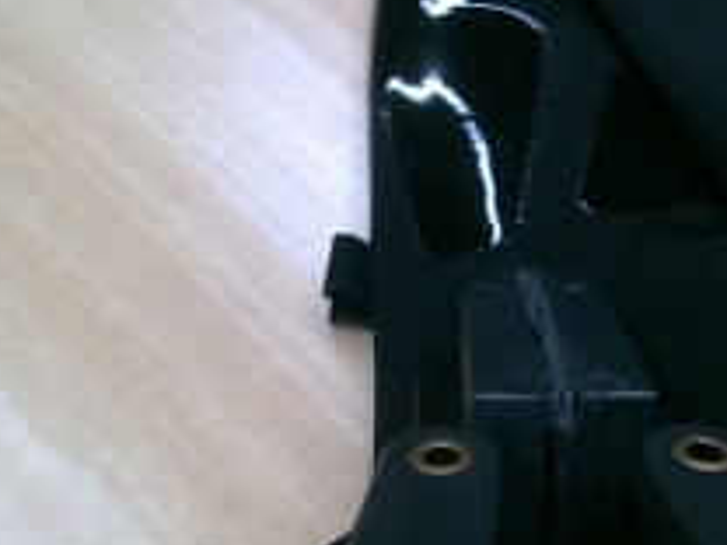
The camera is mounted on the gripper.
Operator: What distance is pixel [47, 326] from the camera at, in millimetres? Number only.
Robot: 127
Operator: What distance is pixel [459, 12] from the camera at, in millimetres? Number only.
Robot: 144
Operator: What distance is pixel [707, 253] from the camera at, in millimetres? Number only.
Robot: 105
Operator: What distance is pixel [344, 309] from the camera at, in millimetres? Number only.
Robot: 115
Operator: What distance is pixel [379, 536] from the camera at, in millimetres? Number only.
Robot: 59
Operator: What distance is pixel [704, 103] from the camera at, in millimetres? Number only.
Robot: 120
